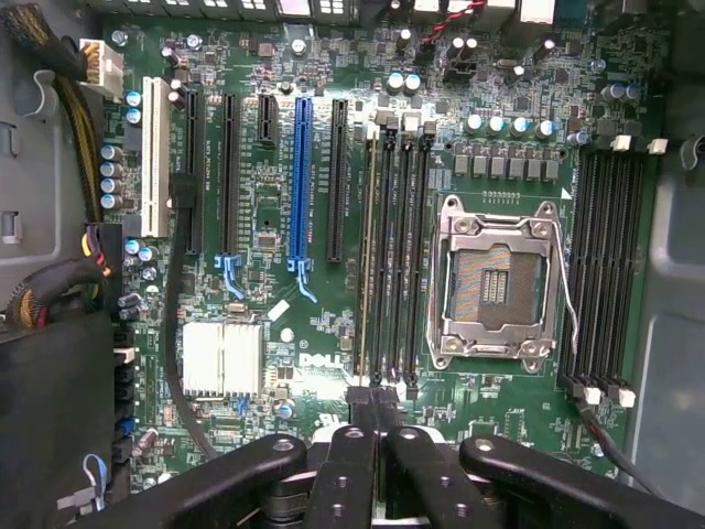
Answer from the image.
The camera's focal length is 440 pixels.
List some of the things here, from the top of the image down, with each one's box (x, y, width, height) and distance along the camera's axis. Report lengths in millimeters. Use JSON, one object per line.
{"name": "black yellow wire bundle", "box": [0, 4, 102, 218], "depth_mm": 178}
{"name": "green computer motherboard", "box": [106, 17, 563, 475], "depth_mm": 242}
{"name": "white connector slot", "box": [79, 39, 45, 62], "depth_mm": 229}
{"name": "white connector slot", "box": [141, 77, 30, 160], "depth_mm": 232}
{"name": "black expansion slot", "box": [183, 90, 23, 165], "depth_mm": 241}
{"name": "black expansion slot", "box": [220, 95, 21, 160], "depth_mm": 238}
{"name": "black expansion slot", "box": [258, 95, 21, 52], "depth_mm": 240}
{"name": "blue expansion slot", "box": [288, 97, 29, 206], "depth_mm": 240}
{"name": "black expansion slot", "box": [326, 99, 22, 164], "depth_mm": 250}
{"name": "black expansion slot", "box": [370, 117, 29, 269], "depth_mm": 249}
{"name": "black expansion slot", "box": [402, 121, 34, 279], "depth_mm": 258}
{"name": "black memory slot", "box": [387, 139, 26, 243], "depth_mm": 251}
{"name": "black memory slot", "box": [354, 141, 23, 234], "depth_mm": 256}
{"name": "black expansion slot", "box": [558, 151, 86, 248], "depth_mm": 253}
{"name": "black memory slot", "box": [608, 154, 38, 233], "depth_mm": 248}
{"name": "black memory slot", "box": [558, 156, 38, 242], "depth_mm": 250}
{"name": "black cable", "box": [161, 194, 57, 267], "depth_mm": 253}
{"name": "black yellow wire bundle", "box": [6, 225, 105, 103], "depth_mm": 186}
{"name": "black cable", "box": [576, 399, 92, 101], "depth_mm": 229}

